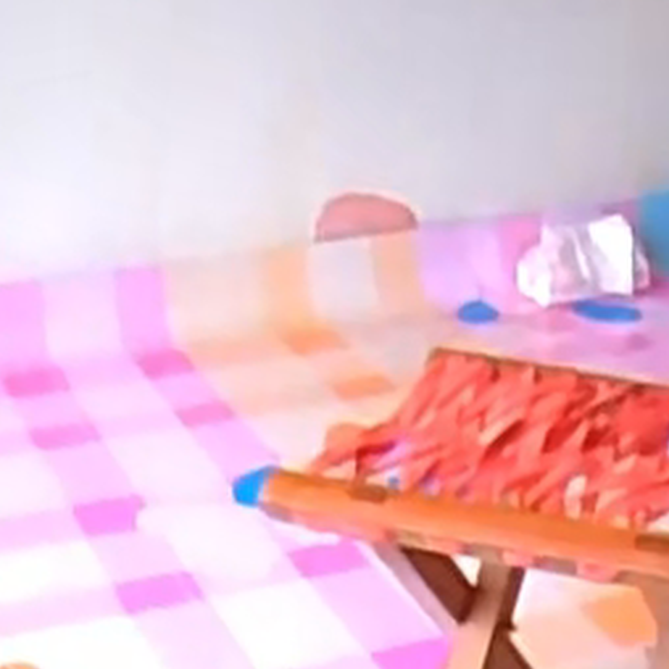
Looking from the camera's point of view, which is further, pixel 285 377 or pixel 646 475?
pixel 285 377

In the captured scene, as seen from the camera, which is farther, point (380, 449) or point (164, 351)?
point (164, 351)

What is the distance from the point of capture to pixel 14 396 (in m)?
1.633

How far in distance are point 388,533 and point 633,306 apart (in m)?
1.030

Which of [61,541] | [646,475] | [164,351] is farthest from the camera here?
[164,351]

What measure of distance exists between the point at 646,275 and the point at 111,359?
2.012ft

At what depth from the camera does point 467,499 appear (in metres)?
0.866

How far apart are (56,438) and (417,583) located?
2.204 ft

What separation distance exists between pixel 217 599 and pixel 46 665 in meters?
0.156

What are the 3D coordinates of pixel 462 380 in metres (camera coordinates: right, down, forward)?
(0.078, 0.028, 1.011)

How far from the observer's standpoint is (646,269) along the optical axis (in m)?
1.870

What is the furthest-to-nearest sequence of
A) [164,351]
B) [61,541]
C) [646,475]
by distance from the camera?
[164,351]
[61,541]
[646,475]

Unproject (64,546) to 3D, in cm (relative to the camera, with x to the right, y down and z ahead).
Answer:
(-22.2, 17.4, 135.5)

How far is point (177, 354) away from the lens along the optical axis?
5.688 feet

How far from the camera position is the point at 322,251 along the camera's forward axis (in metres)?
1.829

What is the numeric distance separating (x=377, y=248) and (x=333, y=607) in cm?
65.6

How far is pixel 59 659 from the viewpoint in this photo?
1.187 meters

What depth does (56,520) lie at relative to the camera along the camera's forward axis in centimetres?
140.2

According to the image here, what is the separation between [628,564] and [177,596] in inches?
22.09

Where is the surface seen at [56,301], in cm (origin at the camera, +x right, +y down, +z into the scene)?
(-29.0, -3.4, 172.9)

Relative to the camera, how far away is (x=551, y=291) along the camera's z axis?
6.073 feet

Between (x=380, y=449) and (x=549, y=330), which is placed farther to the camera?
(x=549, y=330)

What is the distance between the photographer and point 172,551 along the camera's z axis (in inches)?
52.76
